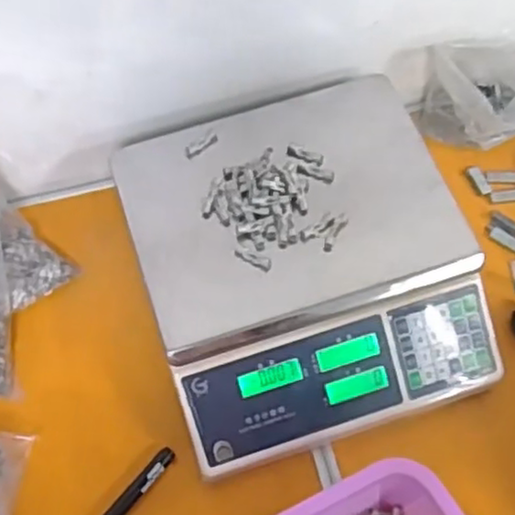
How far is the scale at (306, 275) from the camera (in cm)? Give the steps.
Opposite edges: (224, 117), (326, 467)
Actual size ≈ 34.2 cm
Size in the image = sqrt((326 - 224)^2 + (467 - 117)^2) = 365 px
Focal length ≈ 680 px
Distance = focal length * actual size / size in the image = 680 * 34.2 / 365 = 63.7 cm
